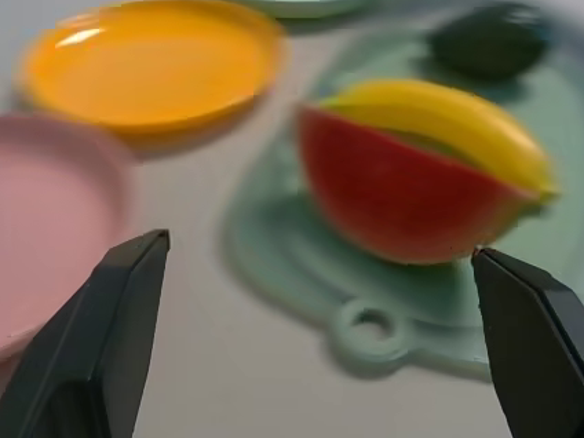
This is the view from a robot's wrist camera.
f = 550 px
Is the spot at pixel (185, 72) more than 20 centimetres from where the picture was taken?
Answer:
Yes.
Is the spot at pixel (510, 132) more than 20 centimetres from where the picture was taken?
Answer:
Yes.
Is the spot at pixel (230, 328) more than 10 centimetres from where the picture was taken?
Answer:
Yes.
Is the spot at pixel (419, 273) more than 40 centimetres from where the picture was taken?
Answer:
No.
